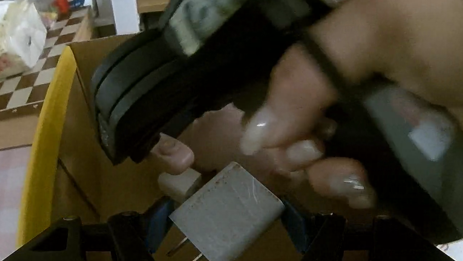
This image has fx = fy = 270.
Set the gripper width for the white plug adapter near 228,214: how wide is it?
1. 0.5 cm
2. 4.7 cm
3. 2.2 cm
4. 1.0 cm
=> 2
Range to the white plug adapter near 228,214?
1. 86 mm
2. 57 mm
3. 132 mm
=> 3
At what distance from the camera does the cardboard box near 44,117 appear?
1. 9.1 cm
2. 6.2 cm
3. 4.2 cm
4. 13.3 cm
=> 4
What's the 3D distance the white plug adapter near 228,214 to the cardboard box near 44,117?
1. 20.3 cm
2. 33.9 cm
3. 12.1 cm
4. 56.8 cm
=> 3
